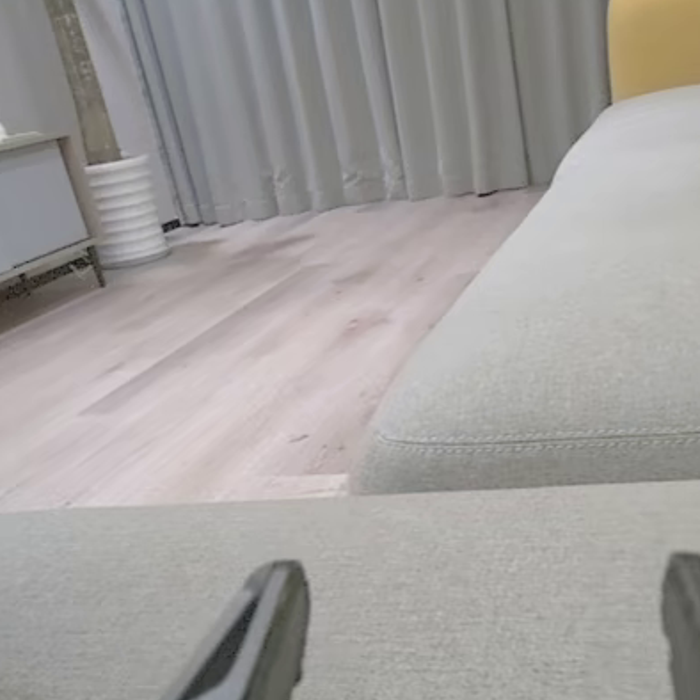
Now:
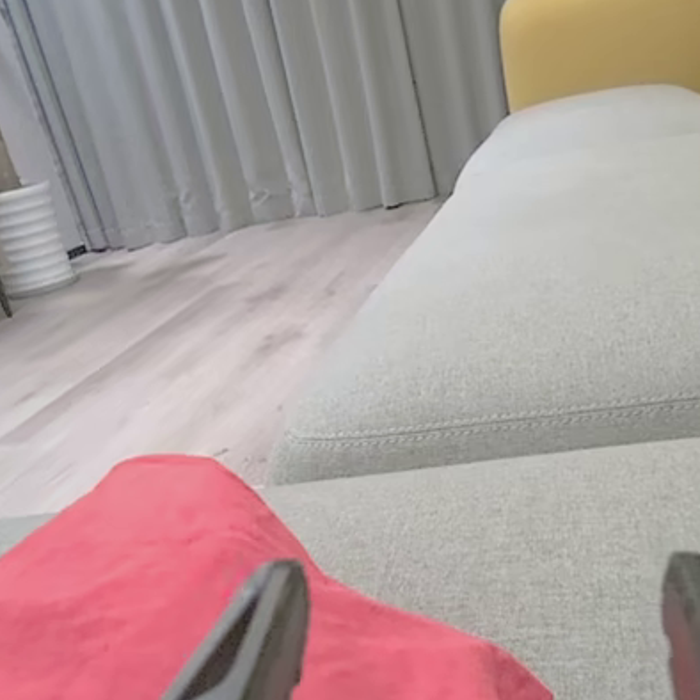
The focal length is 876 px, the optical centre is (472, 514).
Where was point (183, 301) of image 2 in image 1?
[271, 280]
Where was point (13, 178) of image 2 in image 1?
[114, 150]
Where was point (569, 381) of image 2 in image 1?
[686, 397]
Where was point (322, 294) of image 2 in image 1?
[409, 280]
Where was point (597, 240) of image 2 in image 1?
out of view
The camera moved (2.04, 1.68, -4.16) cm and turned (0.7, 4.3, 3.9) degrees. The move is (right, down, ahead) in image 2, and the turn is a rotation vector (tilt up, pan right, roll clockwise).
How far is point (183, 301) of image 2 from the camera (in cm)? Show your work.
In image 1: (271, 280)
Lens distortion: small
With the camera's turn undone = (271, 280) rotated by (-0.7, -4.3, -3.9) degrees = (186, 303)
Parallax in x = 186 − 183 = 3 px, too small to triangulate
Depth ≈ 265.6 cm
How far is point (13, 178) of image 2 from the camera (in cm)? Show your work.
In image 1: (114, 150)
Lens distortion: small
With the camera's turn undone = (114, 150) rotated by (-0.7, -4.3, -3.9) degrees = (12, 178)
Parallax in x = 12 − 13 = -1 px, too small to triangulate
Depth ≈ 314.8 cm
